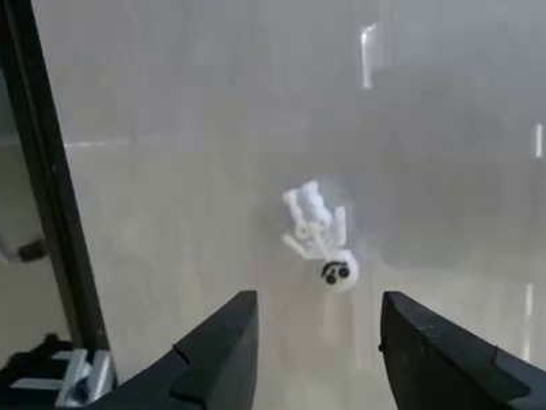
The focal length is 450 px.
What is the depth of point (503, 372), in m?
0.068
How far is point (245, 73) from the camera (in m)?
0.134
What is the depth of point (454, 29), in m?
0.116
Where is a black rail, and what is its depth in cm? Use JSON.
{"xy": [53, 204], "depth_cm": 16.3}
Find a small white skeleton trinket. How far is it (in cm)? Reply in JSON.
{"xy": [321, 242], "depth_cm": 14.1}
